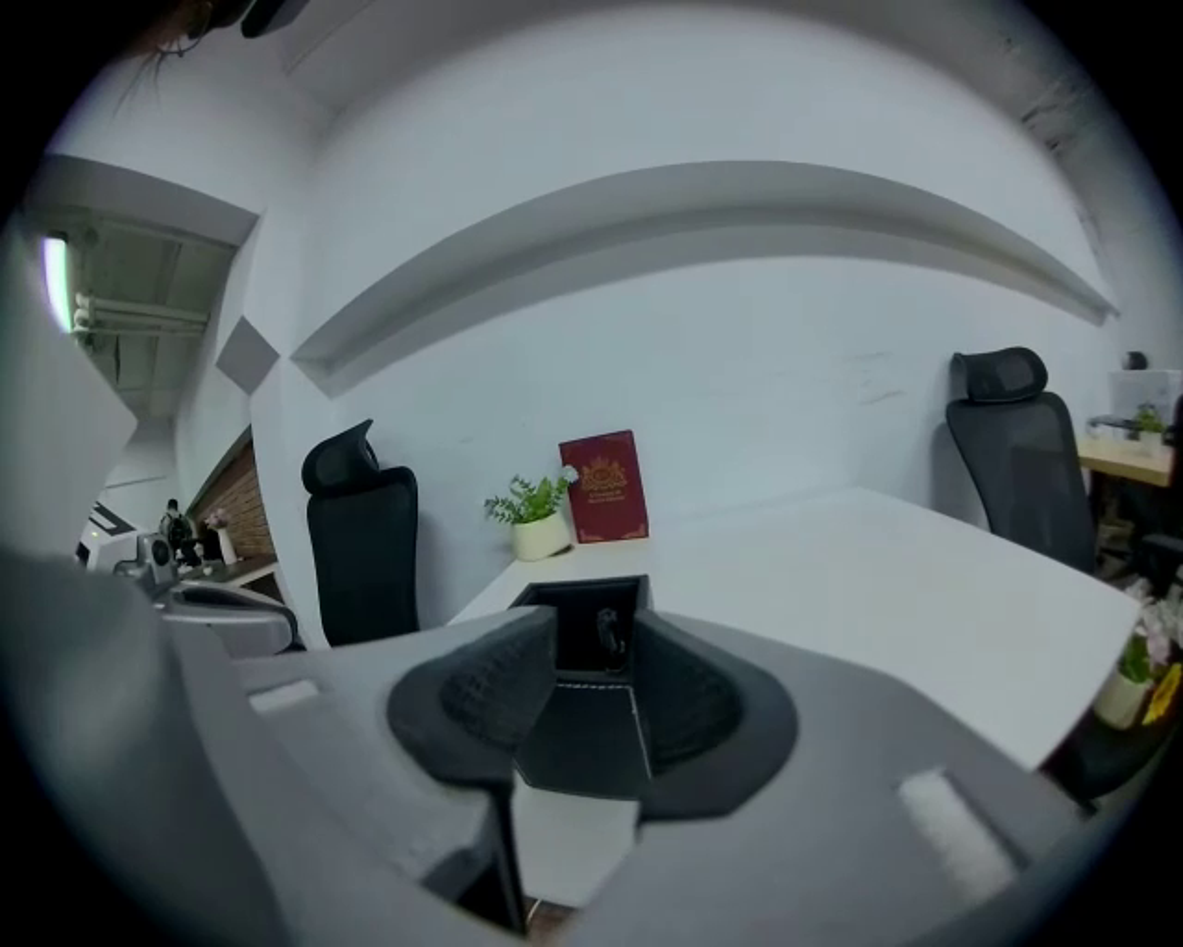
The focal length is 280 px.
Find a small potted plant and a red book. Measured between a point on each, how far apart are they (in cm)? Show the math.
Small potted plant: pixel (531, 507), depth ≈ 57.6 cm
Red book: pixel (605, 494), depth ≈ 56.6 cm
Gap in the image plane ≈ 15.8 cm
Depth gap = 57.6 - 56.6 = 1.0 cm
Total distance = √(gap in the image plane² + depth gap²) = √(15.8² + 1.0²) = 15.8 cm
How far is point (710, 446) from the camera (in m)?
0.583
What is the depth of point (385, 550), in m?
0.568
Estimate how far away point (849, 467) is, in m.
0.527
